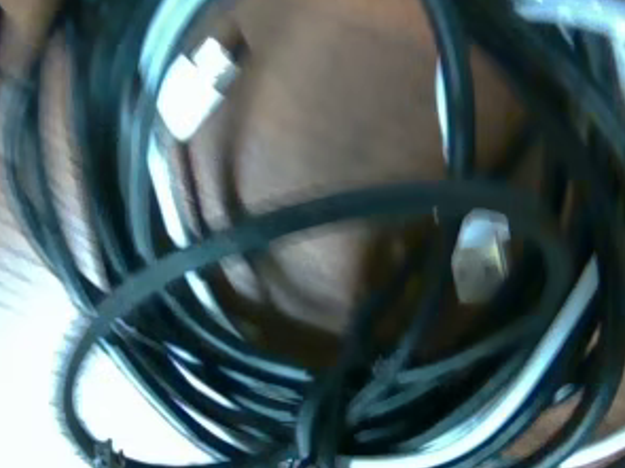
Q: Of the two, the surface at <13, 397> and the surface at <611, 85>, which is closest to the camera?
A: surface at <611, 85>
Q: I want to know how far the surface at <551, 276> is from the surface at <611, 85>. Give it in cm. A rough figure will do. Digits only.
A: 4
Q: What's the range from the camera to the surface at <274, 45>? Give it in cm. A rough figure will do. Digits only.
A: 16
Q: Compute the depth of the surface at <278, 356> in camera coordinates. Give it in cm. A rough figure will do. Digits only.
A: 15
Q: How far is the surface at <551, 276> from me, looking through this camera? Give it in cm. A rough figure will do. Digits only.
A: 14
Q: How far from the surface at <274, 45> is the surface at <278, 356>? Give it in cm. A rough figure will do. Digits only.
A: 7
Q: Tell me the distance from the viewpoint to the surface at <405, 361>. Give it in cm. A rough figure will do. Digits only.
A: 15
